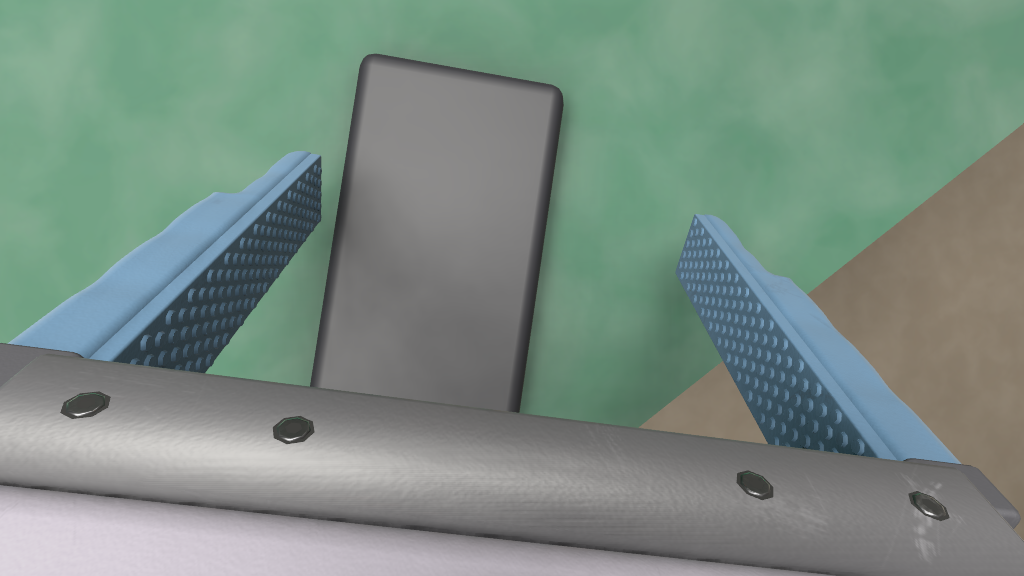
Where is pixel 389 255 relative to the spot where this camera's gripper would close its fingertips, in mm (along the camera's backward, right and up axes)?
(-15, -45, -13)

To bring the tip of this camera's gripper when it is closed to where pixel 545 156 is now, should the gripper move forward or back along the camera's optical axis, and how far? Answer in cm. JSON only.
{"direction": "forward", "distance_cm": 2.1}

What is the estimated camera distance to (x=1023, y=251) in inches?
41.77

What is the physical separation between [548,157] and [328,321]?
105 mm

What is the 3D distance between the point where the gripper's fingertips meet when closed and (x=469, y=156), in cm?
3.4

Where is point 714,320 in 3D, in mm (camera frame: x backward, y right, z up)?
(-177, 61, -10)

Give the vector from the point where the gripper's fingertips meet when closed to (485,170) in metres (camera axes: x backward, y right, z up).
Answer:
(-0.018, -0.009, 0.020)

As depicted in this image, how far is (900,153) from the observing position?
0.834 feet

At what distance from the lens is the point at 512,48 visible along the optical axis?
241mm

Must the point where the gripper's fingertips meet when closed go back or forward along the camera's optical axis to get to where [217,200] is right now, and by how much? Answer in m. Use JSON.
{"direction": "back", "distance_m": 0.057}

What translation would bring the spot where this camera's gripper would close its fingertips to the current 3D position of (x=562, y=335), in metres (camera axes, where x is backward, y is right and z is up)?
(-0.034, 0.022, -0.045)

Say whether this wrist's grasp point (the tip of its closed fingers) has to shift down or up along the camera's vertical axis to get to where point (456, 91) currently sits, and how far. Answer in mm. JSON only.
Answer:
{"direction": "up", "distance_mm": 50}

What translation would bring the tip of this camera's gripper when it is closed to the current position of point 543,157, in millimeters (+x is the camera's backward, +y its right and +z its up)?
(-20, 14, 25)

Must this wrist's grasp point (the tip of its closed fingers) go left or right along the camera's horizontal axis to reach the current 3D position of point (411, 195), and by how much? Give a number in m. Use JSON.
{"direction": "left", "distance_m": 0.037}

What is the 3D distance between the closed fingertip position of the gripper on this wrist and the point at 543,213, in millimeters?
26

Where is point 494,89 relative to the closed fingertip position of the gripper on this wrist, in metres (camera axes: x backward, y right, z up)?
(-0.019, -0.005, 0.051)

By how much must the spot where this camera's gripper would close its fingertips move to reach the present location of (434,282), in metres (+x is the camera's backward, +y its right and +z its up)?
(-0.016, -0.028, -0.023)

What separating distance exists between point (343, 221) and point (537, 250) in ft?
0.244

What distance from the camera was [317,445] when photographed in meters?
0.069

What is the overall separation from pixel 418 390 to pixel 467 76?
0.122 meters
